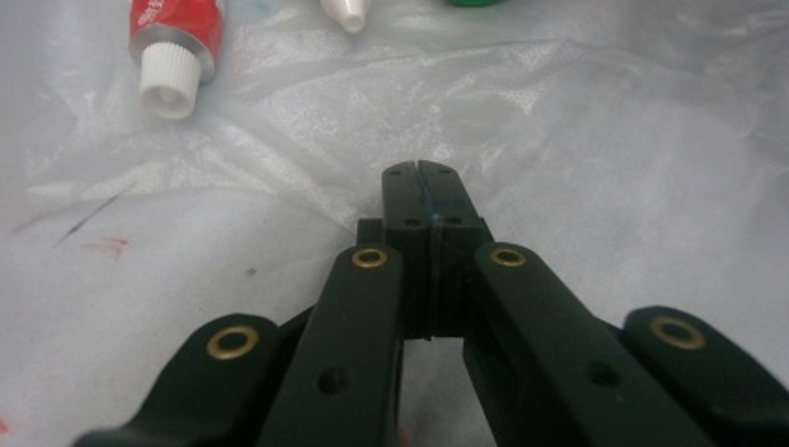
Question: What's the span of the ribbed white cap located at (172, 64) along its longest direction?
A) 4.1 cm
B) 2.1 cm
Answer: B

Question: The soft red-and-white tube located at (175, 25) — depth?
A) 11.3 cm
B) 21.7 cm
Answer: A

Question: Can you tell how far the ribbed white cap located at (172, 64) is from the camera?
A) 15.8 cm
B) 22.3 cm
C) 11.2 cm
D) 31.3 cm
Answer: C

